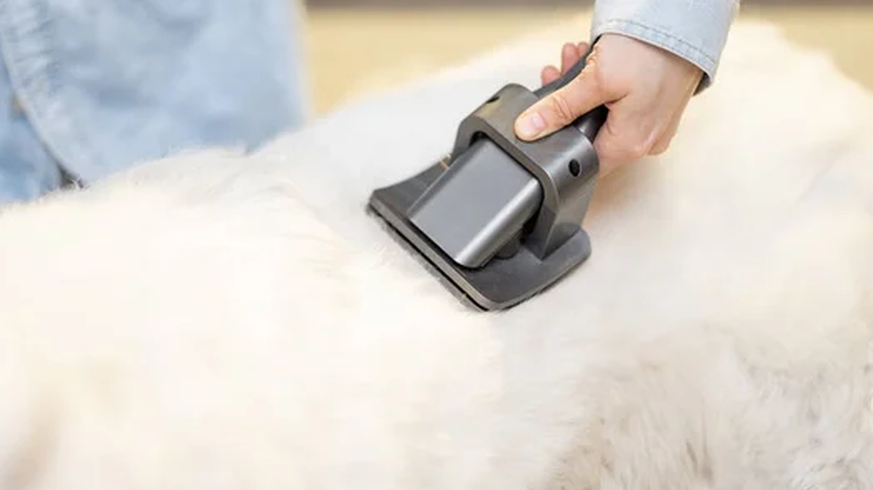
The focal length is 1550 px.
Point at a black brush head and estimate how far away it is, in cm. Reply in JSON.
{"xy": [498, 202], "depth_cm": 104.8}
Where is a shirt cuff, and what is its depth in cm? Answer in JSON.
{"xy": [670, 0], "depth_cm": 105.9}
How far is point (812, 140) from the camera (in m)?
1.121
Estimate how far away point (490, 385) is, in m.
0.993
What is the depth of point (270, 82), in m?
1.324
